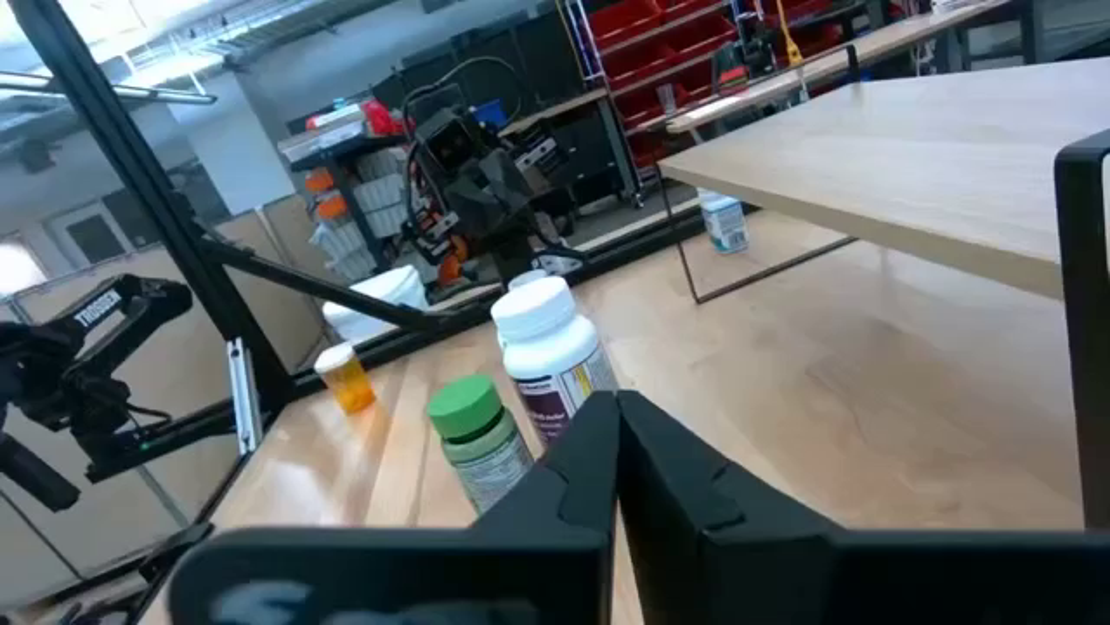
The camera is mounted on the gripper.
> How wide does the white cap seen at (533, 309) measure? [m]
around 0.050 m
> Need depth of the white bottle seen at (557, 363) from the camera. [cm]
around 33.6 cm
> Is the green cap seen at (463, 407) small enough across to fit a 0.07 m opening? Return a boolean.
true
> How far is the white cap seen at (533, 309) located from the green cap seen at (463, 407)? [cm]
around 7.0 cm
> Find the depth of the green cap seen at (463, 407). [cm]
around 33.0 cm
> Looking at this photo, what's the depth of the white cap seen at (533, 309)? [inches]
around 13.2 in
